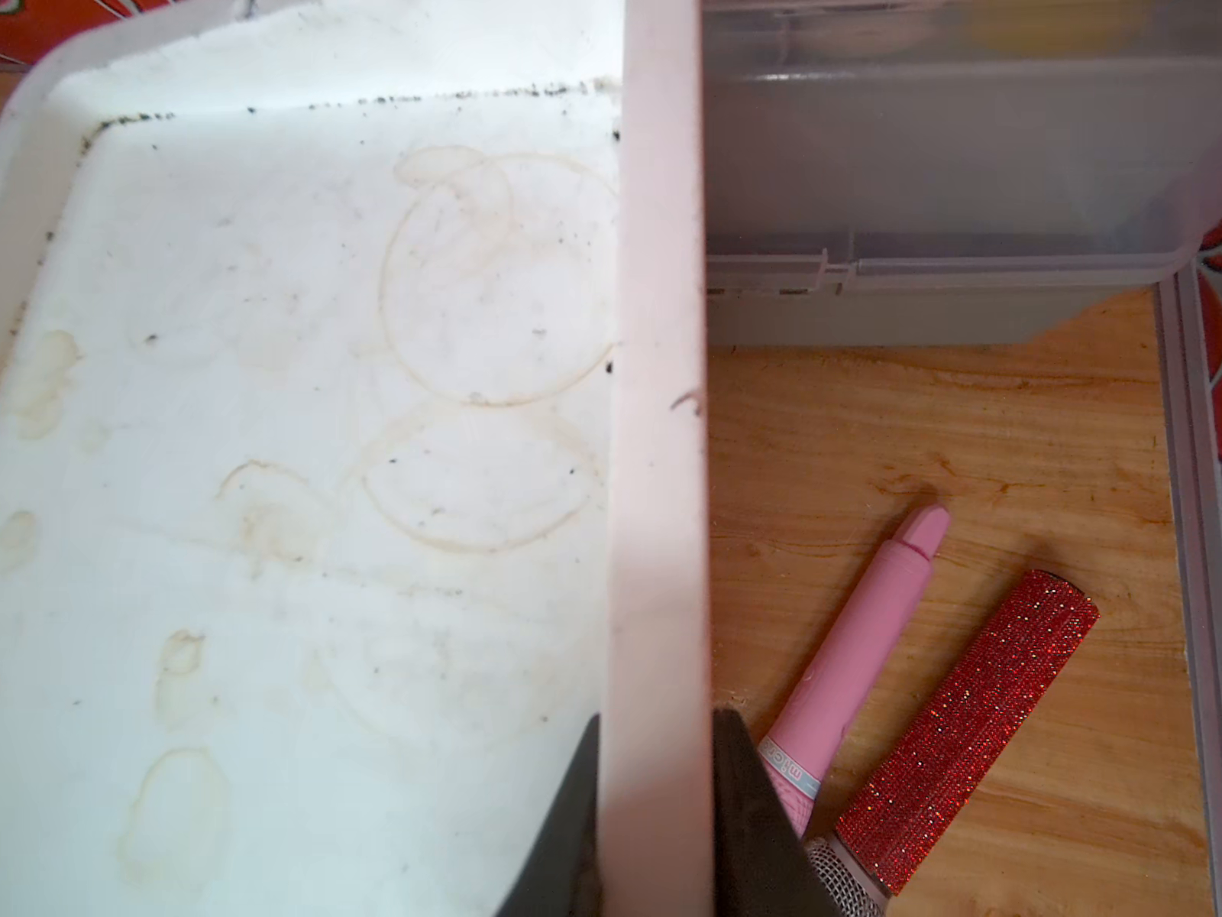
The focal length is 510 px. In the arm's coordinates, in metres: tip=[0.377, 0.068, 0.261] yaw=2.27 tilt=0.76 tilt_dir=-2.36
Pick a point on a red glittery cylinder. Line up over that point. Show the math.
Red glittery cylinder: pixel (895, 819)
Spot straight below the gripper: (671, 741)
Gap right in the picture ≈ 0.102 m
Gap up in the picture ≈ -0.074 m
Picture right, in the arm's axes = (cos(yaw), sin(yaw)) = (cos(2.27), sin(2.27)) = (-0.644, 0.765)
Picture up, in the arm's axes = (-sin(yaw), cos(yaw)) = (-0.765, -0.644)
Move = gap right × picture right + gap up × picture up = 0.102 × (-0.644, 0.765) + (-0.074) × (-0.765, -0.644) = (-0.009, 0.126) m
Goal = tip + move = (0.377, 0.068) + (-0.009, 0.126) = (0.368, 0.194) m
Distance to move = √((-0.009)² + 0.126²) = 0.126 m
Lined up before moving (within 0.02 m)? 0.126 ≥ 0.02, so no
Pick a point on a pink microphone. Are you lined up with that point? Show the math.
Pink microphone: pixel (803, 740)
Spot straight below the gripper: (671, 741)
Gap right in the picture ≈ 0.057 m
Gap up in the picture ≈ -0.040 m
Picture right, in the arm's axes = (cos(yaw), sin(yaw)) = (cos(2.27), sin(2.27)) = (-0.644, 0.765)
Picture up, in the arm's axes = (-sin(yaw), cos(yaw)) = (-0.765, -0.644)
Move = gap right × picture right + gap up × picture up = 0.057 × (-0.644, 0.765) + (-0.040) × (-0.765, -0.644) = (-0.006, 0.069) m
Goal = tip + move = (0.377, 0.068) + (-0.006, 0.069) = (0.371, 0.137) m
Distance to move = √((-0.006)² + 0.069²) = 0.069 m
Lined up (within 0.02 m)? 0.069 ≥ 0.02, so no
